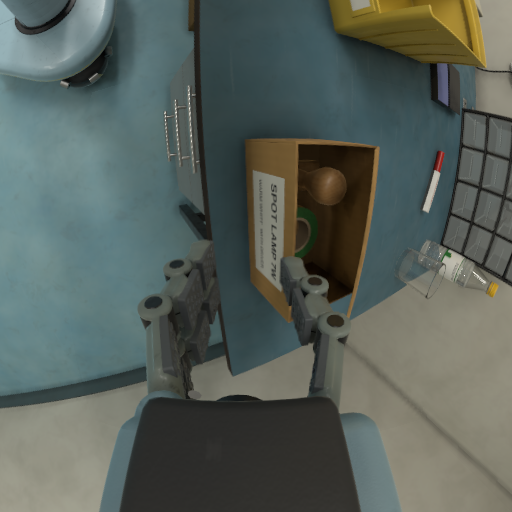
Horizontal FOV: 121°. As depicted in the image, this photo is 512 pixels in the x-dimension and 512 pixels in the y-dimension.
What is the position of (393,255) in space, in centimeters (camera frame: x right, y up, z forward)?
(27.1, 0.1, 42.4)

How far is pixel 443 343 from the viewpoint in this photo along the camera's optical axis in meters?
0.74

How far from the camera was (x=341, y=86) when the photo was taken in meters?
0.22

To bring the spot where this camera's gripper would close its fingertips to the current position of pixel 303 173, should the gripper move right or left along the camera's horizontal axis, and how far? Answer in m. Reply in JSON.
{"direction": "right", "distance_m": 0.047}

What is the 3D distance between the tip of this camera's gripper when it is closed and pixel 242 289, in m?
0.14

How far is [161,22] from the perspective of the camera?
1.831 feet

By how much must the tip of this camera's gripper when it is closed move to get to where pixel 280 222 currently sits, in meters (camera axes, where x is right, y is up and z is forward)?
(0.023, 0.039, 0.041)

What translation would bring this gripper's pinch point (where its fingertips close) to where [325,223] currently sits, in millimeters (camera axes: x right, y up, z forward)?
(84, 50, 122)

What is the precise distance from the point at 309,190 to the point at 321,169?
2.1 centimetres

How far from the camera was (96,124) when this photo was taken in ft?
2.13

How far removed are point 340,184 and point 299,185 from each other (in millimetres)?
48

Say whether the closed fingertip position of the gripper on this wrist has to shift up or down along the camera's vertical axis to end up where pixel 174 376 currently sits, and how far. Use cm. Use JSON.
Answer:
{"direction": "down", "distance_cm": 2.4}

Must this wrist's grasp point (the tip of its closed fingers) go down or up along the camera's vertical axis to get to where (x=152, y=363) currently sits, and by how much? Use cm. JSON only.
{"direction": "down", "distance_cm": 2.1}

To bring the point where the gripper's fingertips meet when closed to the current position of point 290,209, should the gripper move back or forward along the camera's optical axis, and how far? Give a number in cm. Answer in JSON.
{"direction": "forward", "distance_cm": 2.4}

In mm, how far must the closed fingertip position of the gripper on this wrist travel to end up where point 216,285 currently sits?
21

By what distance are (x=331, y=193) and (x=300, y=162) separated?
6.2 centimetres

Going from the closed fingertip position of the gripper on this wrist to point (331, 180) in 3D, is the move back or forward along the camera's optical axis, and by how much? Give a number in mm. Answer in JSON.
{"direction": "forward", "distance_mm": 29}

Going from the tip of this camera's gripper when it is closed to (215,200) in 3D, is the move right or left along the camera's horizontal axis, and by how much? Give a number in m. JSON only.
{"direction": "left", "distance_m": 0.033}

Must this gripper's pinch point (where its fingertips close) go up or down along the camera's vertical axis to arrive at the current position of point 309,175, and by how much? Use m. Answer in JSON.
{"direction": "up", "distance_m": 0.081}

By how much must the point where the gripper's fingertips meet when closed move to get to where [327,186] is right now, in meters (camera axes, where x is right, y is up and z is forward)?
(0.059, 0.067, 0.030)
